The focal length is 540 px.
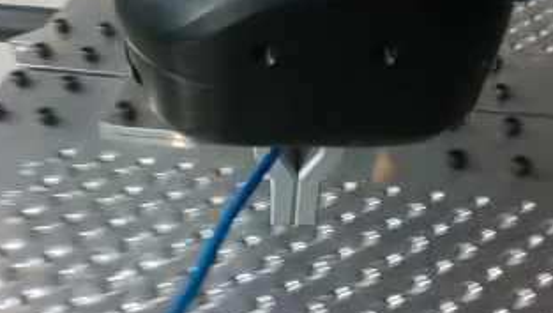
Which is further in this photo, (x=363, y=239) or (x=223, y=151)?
(x=223, y=151)

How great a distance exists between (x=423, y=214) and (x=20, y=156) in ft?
0.640

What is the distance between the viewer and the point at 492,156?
0.273 metres

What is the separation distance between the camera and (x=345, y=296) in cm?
20.9

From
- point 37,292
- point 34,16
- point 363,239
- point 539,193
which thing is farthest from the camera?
point 34,16

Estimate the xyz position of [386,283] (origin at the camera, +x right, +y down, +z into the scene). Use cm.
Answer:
(4.4, 5.1, 21.4)

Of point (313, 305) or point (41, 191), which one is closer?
point (313, 305)

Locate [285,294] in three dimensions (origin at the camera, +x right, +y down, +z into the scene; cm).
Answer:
(0.3, 5.4, 20.9)

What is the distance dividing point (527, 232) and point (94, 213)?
0.190 meters

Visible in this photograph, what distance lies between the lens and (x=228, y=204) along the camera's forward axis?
242 millimetres

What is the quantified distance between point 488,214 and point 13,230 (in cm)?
20.9

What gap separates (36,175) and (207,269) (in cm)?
10.2

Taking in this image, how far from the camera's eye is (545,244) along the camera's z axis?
0.761 ft

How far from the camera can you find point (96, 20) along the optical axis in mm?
360

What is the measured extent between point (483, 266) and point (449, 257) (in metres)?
0.013

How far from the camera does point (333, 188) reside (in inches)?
9.97

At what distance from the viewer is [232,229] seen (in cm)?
23.2

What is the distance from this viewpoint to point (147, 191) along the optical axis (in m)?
0.247

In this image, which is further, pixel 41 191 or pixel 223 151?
pixel 223 151

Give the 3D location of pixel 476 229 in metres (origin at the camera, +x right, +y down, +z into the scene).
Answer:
(0.087, 0.032, 0.237)

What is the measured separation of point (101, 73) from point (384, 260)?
19.9 centimetres

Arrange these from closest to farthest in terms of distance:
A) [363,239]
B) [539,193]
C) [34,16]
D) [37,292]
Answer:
1. [37,292]
2. [363,239]
3. [539,193]
4. [34,16]

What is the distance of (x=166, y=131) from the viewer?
27.3 cm
